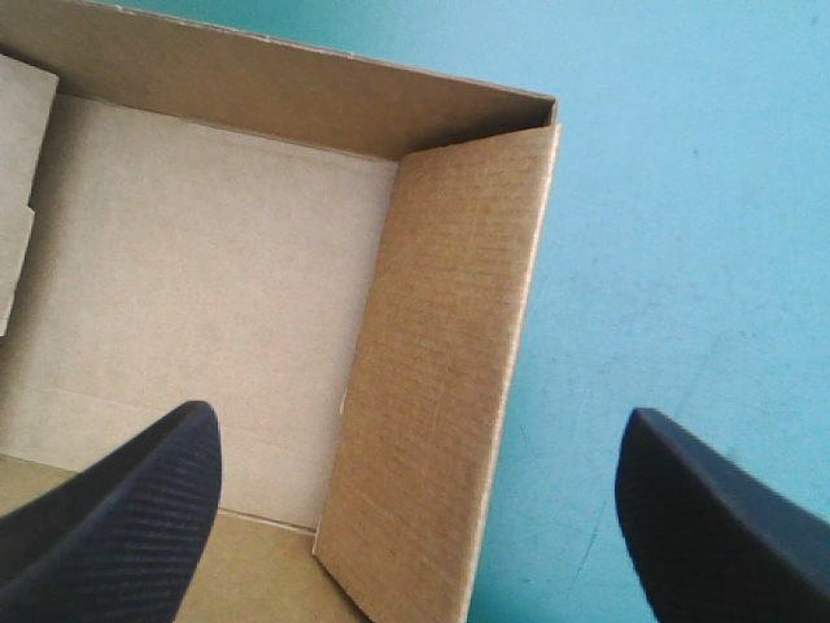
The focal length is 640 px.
### My fingers vs the box seen at (283, 234): how far apart, left to right? Answer in a sentence.
With respect to the gripper tips, the lateral displacement of the box seen at (283, 234) is 2.5 inches to the left.

### Question for the scene: gripper goes 4 inches ahead in its facing direction — is the box seen at (283, 234) still beyond it? (Y/N)
Y

